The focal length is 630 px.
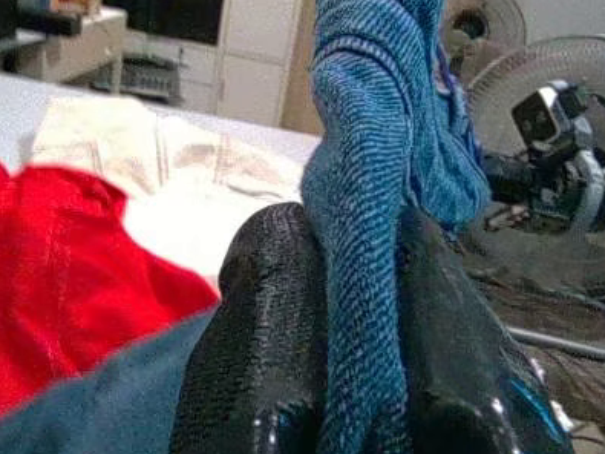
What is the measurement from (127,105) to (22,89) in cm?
34.2

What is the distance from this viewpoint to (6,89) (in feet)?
3.303

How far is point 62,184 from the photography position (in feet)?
1.725

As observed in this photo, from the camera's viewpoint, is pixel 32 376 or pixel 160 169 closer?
pixel 32 376

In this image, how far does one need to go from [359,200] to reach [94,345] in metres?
0.395

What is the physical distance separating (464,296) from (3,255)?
0.447 metres

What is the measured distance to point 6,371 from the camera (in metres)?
0.407

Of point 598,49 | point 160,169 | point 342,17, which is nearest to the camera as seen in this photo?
point 342,17

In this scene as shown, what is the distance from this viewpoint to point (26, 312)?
0.425 m

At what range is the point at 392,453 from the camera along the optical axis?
0.059 metres

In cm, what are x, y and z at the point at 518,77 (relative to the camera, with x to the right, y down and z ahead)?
(39.4, -27.4, 112.4)

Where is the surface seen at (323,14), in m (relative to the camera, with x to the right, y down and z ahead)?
(0.004, -0.036, 0.102)

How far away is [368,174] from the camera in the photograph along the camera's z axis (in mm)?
72

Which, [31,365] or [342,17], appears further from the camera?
[31,365]

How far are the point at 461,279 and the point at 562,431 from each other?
0.062ft

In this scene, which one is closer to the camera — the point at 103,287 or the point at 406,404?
the point at 406,404

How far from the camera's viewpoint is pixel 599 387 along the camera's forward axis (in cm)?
116.5

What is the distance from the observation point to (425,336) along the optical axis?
63 millimetres

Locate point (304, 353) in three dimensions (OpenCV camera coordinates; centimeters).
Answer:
(0.0, 1.2, 6.1)

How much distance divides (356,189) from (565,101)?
0.452 metres

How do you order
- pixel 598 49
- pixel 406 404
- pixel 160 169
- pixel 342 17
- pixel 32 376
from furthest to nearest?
pixel 598 49 > pixel 160 169 > pixel 32 376 > pixel 342 17 > pixel 406 404

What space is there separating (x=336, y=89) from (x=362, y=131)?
0.037ft

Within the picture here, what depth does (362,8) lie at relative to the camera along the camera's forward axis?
0.093 metres
